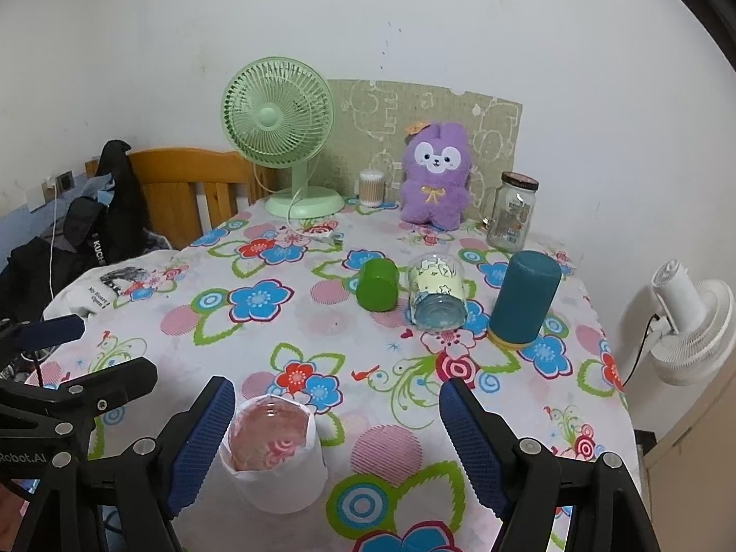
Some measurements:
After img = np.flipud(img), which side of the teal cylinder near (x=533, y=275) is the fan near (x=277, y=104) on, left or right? left
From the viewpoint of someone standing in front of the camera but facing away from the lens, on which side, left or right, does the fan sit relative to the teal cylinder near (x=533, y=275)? left
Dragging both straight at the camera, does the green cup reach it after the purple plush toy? no
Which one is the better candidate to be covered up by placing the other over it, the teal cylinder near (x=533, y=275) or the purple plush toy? the teal cylinder
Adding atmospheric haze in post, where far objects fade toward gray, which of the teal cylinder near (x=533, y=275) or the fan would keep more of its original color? the teal cylinder
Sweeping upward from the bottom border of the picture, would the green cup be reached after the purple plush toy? no
